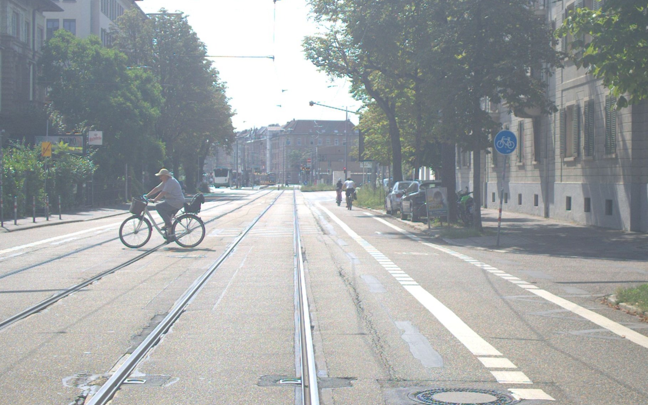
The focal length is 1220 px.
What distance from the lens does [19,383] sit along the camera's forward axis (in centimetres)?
903

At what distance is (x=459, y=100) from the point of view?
33.0 metres

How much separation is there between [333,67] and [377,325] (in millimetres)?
45581

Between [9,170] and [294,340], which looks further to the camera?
[9,170]

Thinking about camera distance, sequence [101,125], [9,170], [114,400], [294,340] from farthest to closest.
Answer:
[101,125], [9,170], [294,340], [114,400]

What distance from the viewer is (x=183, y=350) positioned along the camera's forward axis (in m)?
10.8

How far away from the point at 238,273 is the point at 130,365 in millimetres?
9139

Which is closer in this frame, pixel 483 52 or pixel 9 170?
pixel 483 52

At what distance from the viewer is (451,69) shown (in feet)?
110

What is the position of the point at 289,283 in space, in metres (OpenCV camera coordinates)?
(-0.49, 1.16, 17.66)

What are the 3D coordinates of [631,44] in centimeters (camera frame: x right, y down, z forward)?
(371, -190, 1476)

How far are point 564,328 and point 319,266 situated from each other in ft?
28.4

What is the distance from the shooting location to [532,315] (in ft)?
45.5

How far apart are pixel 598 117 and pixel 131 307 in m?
26.1

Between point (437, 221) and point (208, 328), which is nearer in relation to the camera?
point (208, 328)

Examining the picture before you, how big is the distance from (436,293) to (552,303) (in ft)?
5.32

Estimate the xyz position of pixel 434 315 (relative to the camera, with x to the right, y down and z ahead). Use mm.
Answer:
(1244, 1257, 13733)

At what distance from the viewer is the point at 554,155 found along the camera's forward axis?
150 ft

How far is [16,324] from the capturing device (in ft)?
41.8

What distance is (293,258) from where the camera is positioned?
23.0m

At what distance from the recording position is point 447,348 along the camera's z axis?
11043mm

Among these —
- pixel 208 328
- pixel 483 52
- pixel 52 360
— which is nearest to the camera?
pixel 52 360

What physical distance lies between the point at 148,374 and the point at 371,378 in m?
1.73
